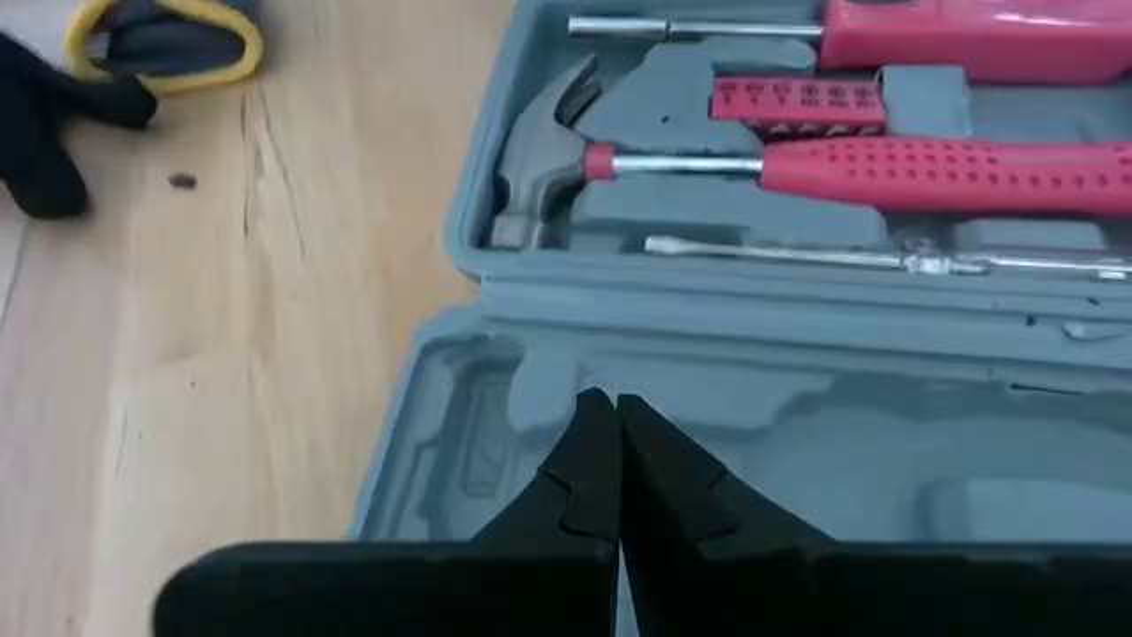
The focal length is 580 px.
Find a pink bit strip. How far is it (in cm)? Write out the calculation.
Location: (796, 101)
Endpoints: (710, 103), (883, 108)
Size in the image = √((883 − 710)² + (108 − 103)²) = 173 px
Real size ≈ 5.2 cm
Distance = focal length × real size / size in the image = 580 × 5.2 / 173 = 17.4 cm
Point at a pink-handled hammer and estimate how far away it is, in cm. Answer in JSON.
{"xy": [849, 168], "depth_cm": 16.1}
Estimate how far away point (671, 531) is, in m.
0.068
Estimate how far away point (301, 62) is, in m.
0.240
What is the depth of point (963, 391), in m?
0.129
